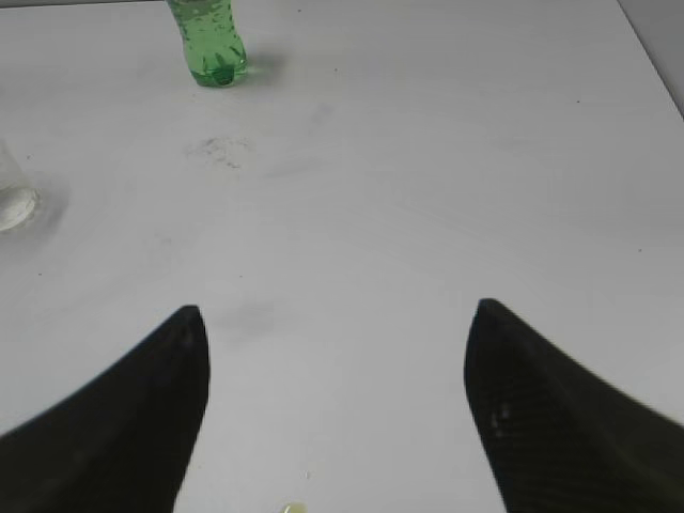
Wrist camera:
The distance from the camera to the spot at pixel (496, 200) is seventeen inches.
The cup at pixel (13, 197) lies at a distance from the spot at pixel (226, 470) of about twelve inches.
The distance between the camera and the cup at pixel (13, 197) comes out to eighteen inches.
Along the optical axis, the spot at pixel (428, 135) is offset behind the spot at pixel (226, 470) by six inches.
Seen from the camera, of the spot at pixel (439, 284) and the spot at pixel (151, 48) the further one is the spot at pixel (151, 48).
